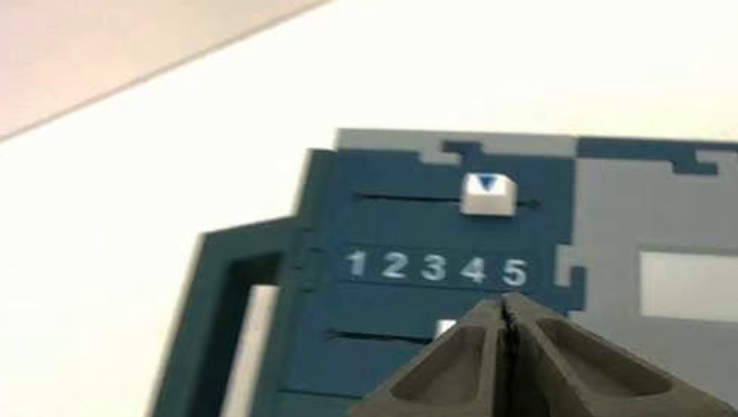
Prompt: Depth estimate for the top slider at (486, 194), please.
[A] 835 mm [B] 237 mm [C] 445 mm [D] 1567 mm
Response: B

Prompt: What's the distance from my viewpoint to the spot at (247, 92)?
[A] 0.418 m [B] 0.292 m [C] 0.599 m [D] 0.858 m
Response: A

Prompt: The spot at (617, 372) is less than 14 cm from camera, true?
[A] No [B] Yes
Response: B

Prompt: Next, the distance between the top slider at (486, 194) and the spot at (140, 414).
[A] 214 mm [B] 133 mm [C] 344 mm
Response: A

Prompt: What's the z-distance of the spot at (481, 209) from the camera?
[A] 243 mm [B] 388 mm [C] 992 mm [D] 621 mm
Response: A

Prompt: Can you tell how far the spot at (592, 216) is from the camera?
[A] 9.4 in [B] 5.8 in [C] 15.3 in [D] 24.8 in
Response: A

